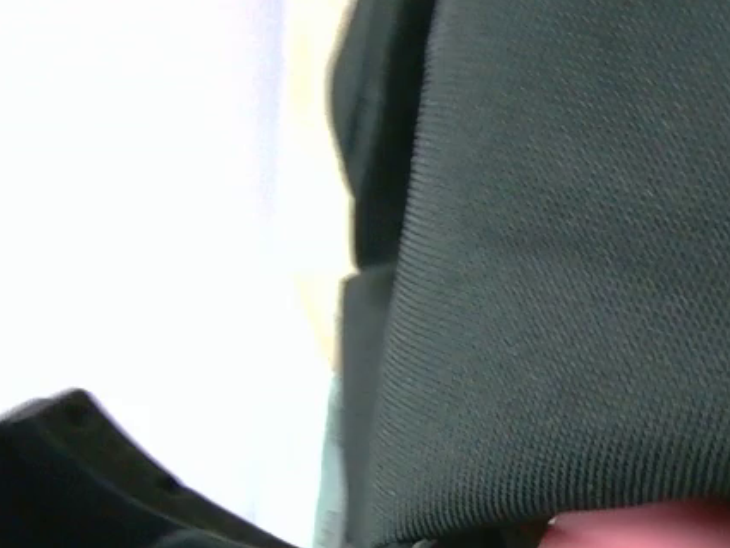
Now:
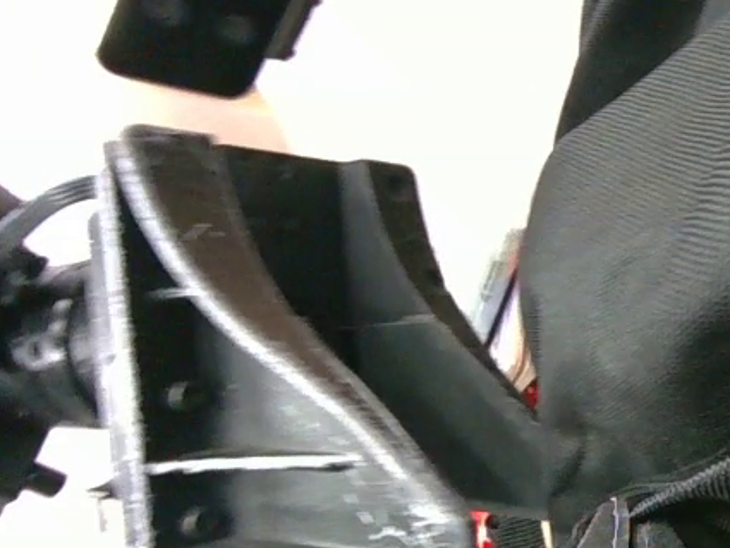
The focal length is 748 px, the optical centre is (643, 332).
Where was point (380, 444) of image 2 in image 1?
moved
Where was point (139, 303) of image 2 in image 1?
moved
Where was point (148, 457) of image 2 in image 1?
moved
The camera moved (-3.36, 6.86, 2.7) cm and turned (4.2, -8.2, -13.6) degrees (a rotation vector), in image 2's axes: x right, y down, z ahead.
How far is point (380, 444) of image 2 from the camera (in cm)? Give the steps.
In image 1: it moved, so can't triangulate
Depth by eye ≈ 15.0 cm
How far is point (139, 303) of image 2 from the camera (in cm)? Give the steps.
In image 1: it moved, so can't triangulate
Depth by eye ≈ 15.8 cm
